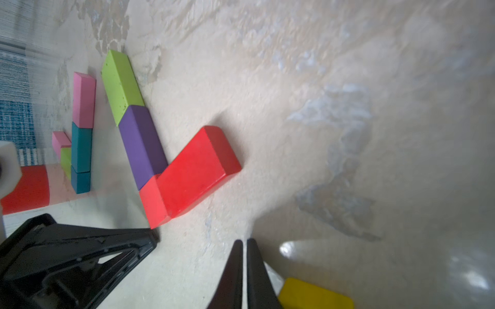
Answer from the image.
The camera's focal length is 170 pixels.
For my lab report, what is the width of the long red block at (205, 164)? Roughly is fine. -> Maybe 0.03 m.
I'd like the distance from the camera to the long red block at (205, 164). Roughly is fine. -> Its depth is about 0.10 m.
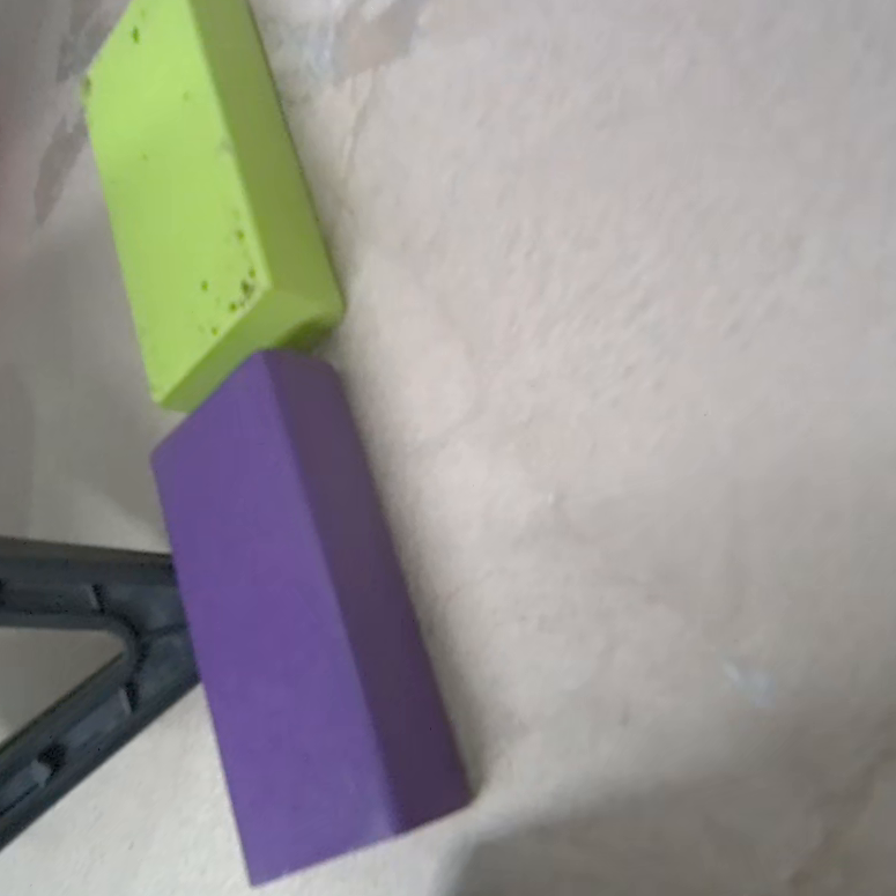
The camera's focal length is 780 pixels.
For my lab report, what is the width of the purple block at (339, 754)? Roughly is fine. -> Maybe 0.03 m.
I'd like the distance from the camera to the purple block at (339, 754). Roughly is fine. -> Its depth is about 0.09 m.
